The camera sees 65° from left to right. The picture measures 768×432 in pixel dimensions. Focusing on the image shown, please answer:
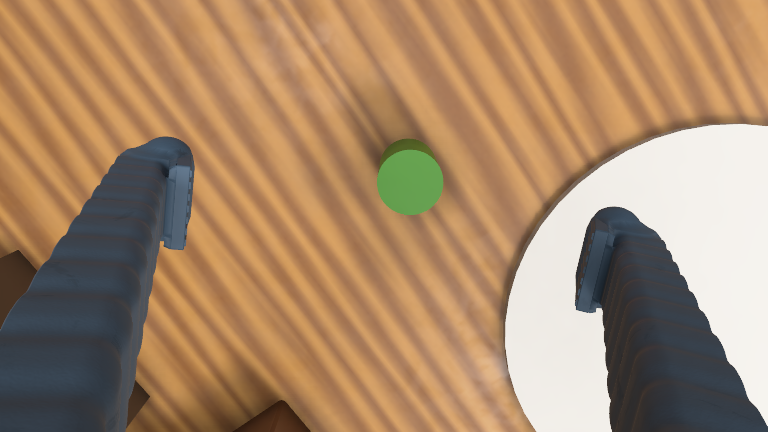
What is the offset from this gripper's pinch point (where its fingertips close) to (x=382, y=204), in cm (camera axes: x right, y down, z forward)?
(-0.4, -1.3, 34.2)

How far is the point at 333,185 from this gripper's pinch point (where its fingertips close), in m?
0.34

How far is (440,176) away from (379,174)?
55 millimetres

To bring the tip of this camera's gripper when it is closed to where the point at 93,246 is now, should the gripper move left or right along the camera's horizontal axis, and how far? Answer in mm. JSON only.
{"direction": "left", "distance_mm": 75}

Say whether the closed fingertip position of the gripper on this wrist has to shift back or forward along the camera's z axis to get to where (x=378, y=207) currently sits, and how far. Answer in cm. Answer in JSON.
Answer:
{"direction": "forward", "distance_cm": 34.3}

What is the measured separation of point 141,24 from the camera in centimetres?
60.7

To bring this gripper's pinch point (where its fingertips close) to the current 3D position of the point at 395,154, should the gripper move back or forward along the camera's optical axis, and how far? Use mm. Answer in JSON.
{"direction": "forward", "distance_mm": 239}

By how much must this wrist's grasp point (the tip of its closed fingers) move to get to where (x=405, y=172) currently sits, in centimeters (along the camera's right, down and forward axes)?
(1.7, -4.0, 24.3)

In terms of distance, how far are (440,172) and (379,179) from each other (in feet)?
0.18

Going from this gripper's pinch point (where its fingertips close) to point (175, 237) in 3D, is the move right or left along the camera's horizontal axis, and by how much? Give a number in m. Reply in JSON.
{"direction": "left", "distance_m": 0.093}

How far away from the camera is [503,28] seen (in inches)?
23.67

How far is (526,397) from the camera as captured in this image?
68.1 centimetres

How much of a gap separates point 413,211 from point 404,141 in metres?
0.09

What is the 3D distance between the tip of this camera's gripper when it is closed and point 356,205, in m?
0.34

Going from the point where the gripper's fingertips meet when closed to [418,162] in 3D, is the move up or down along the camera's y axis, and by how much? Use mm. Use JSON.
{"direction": "up", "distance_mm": 49}

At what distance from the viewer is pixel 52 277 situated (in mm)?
131

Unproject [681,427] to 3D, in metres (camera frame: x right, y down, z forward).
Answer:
(0.055, 0.039, 0.111)

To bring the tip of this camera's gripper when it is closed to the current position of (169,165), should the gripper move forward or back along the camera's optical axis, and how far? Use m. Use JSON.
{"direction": "back", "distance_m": 0.034}

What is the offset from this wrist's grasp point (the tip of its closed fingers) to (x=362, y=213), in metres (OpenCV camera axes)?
(-0.025, -0.004, 0.345)

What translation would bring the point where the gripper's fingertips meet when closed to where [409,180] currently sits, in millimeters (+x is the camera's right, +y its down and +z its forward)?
(21, -33, 245)
